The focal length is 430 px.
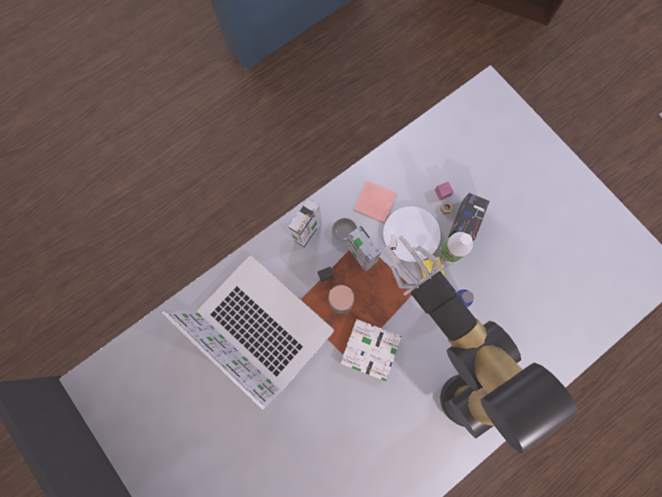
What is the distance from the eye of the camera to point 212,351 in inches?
41.83

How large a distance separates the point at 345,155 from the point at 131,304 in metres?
1.18

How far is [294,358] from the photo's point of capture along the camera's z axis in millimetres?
1224

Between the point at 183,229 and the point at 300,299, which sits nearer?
the point at 300,299

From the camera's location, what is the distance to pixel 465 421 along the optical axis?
1043 mm

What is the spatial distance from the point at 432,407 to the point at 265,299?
1.842 feet

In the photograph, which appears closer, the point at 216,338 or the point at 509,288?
the point at 216,338

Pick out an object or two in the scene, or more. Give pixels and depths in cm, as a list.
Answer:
- jar (340,299): 116.9 cm
- cube (444,191): 130.5 cm
- bowl (343,229): 131.7 cm
- plate (413,230): 131.4 cm

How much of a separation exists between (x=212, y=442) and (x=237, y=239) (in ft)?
3.22

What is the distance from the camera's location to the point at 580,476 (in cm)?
174.2

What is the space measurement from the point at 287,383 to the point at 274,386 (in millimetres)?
38

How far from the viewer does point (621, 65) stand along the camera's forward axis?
84.93 inches

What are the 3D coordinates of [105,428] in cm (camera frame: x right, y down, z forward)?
(-62.2, 49.8, 120.3)

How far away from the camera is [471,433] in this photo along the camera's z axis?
1054 mm

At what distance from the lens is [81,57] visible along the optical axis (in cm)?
220.0

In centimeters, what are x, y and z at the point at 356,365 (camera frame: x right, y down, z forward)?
(7.2, 32.8, 120.9)

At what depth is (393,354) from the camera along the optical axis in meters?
1.22
